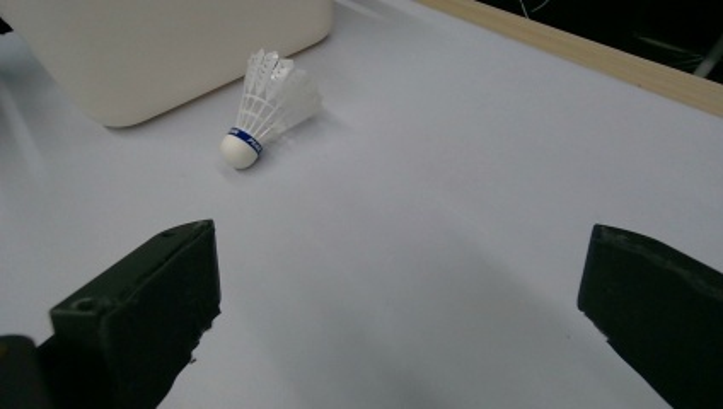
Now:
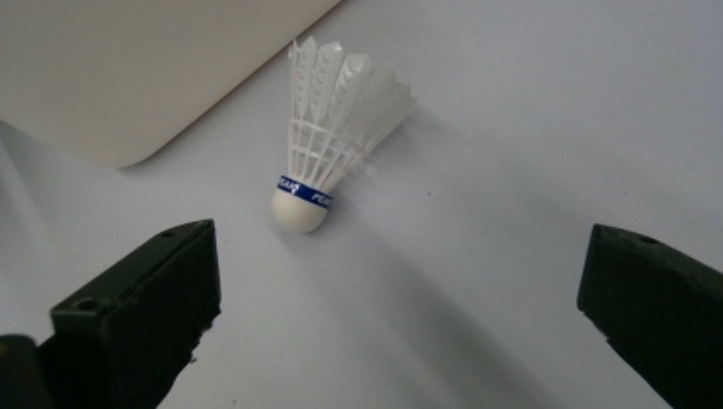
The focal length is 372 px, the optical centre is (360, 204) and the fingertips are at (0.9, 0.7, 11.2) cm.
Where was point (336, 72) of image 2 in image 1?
[273, 67]
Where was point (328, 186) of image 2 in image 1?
[260, 138]
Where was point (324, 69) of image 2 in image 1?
[266, 64]
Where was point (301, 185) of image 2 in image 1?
[243, 131]
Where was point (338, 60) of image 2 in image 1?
[275, 61]
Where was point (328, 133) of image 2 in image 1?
[264, 102]
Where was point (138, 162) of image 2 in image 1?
[129, 126]
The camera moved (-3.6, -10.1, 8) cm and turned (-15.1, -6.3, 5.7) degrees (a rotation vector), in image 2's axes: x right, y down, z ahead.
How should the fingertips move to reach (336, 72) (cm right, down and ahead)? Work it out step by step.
In image 1: (273, 67)
Lens distortion: small
Without the rotation = (273, 67) rotated by (15.1, 6.3, -5.7) degrees = (286, -45)
Parallax in y = -45 - 72 = -117 px
Pixels from centre = -45 - 204 = -249 px
Depth = (focal length * move down - pixels from centre * move ahead) / parallax = (372 * (-10.1) - (-249) * 8) / (-117) = (-3757.2 - (-1992)) / (-117) = -1765.2 / (-117) = 15.1 cm
Right of the camera = (x - centre x) * depth / focal length = (336 - 360) * 15.1 / 372 = -1.0 cm
Down from the camera = (y - centre y) * depth / focal length = (72 - 204) * 15.1 / 372 = -5.4 cm
Offset = (right, down, depth) - fingertips = (-1.0, -5.4, 15.1) - (0.9, 0.7, 11.2) = (-1.9, -6.1, 3.9) cm
Between the fingers? no
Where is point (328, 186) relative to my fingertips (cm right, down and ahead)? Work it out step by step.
In image 1: (260, 138)
Lens distortion: small
Without the rotation = (260, 138) rotated by (15.1, 6.3, -5.7) degrees = (285, 42)
Parallax in y = 42 - 186 = -144 px
Pixels from centre = 42 - 204 = -162 px
Depth = (focal length * move down - pixels from centre * move ahead) / parallax = (372 * (-10.1) - (-162) * 8) / (-144) = (-3757.2 - (-1296)) / (-144) = -2461.2 / (-144) = 17.1 cm
Right of the camera = (x - centre x) * depth / focal length = (328 - 360) * 17.1 / 372 = -1.5 cm
Down from the camera = (y - centre y) * depth / focal length = (186 - 204) * 17.1 / 372 = -0.8 cm
Offset = (right, down, depth) - fingertips = (-1.5, -0.8, 17.1) - (0.9, 0.7, 11.2) = (-2.4, -1.5, 5.9) cm
Between the fingers? no
